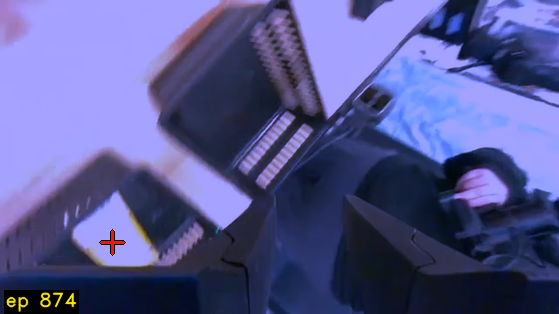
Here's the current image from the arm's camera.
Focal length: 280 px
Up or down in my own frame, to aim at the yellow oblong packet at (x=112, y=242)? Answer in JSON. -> {"value": "down"}
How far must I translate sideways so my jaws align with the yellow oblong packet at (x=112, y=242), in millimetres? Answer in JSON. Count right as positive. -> {"right_mm": -144}
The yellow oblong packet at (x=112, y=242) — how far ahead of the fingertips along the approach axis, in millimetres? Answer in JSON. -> {"value_mm": 90}
